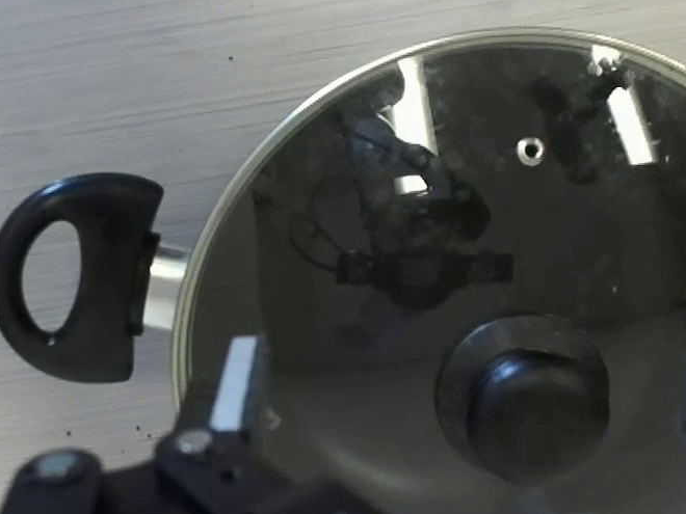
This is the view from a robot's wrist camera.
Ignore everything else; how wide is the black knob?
around 6.0 cm
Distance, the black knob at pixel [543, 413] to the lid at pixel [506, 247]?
around 6.3 cm
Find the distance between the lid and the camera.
around 28.1 cm
